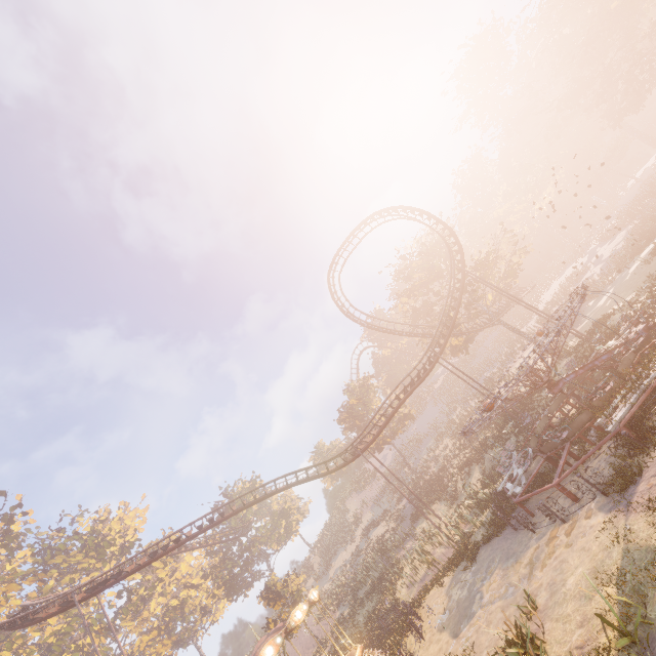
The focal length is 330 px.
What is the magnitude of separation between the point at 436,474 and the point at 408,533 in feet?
30.8

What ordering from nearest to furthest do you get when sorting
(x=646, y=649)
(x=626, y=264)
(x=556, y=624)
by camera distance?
(x=646, y=649), (x=556, y=624), (x=626, y=264)

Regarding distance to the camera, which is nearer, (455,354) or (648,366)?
(648,366)

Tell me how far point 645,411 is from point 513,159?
67.3 metres

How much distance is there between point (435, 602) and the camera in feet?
58.5

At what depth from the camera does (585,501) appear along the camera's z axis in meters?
11.6

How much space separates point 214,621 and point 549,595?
195ft

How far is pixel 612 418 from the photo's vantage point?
11.7m

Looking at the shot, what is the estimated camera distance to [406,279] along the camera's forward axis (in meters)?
40.5

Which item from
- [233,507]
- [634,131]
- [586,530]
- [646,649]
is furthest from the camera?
[634,131]

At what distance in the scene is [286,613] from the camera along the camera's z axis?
3058 centimetres

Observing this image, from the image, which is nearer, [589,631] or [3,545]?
[589,631]

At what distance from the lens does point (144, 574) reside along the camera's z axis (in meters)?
45.6

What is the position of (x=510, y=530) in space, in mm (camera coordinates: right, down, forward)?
(8720, 9648, 15633)

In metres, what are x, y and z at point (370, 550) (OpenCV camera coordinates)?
(5.18, 27.15, 39.94)

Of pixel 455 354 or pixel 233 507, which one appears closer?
pixel 233 507

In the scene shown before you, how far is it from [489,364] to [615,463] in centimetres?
5047

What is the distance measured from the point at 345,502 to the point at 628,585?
6760 centimetres

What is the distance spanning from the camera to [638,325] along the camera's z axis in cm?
1452

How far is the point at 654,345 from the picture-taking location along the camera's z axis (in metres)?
15.0

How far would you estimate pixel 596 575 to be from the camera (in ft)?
27.4

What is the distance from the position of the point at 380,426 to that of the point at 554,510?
14.8m

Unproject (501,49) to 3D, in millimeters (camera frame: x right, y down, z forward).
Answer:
(32046, -51330, 60500)
